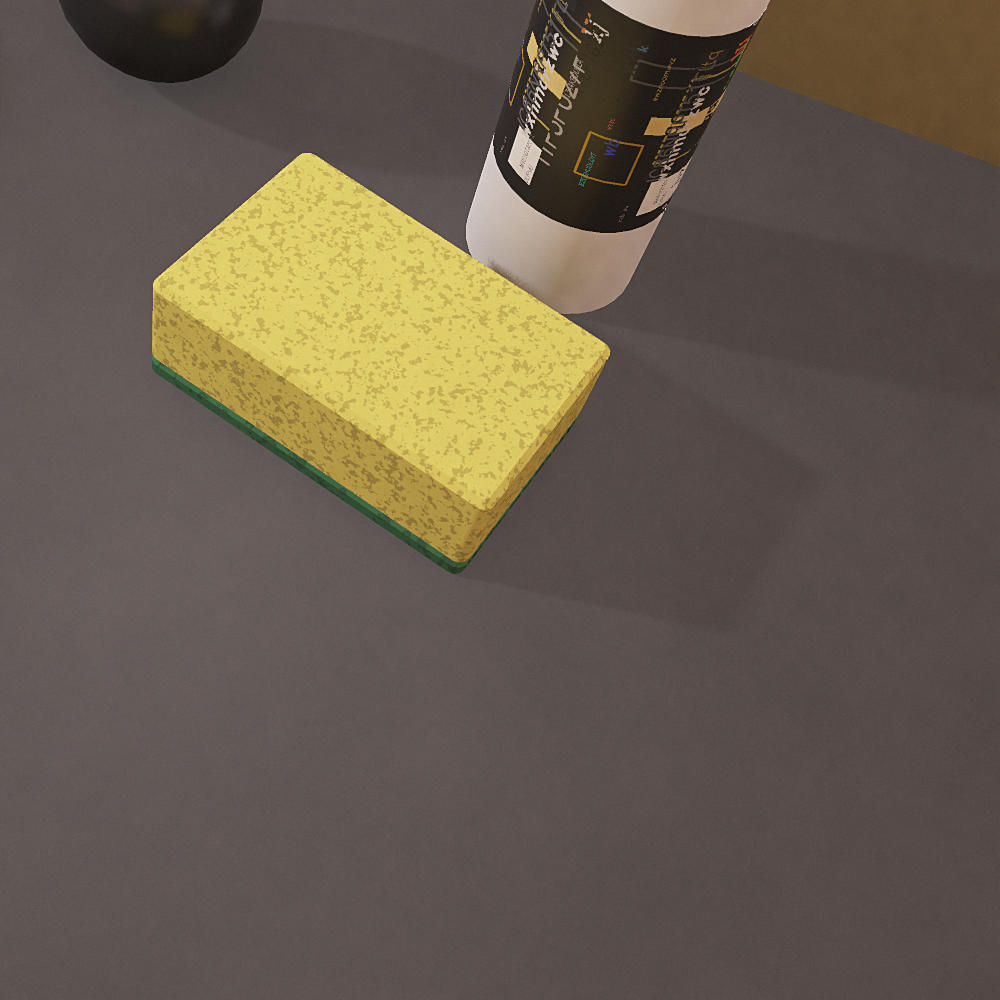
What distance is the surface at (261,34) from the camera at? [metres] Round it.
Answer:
Roughly 0.46 m.
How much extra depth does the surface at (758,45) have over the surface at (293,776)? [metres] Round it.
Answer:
Roughly 0.18 m.
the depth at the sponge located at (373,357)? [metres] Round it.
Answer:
Roughly 0.34 m.
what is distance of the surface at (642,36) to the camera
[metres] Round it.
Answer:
Roughly 0.33 m.
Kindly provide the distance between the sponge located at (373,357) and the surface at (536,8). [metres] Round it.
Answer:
Roughly 0.11 m.
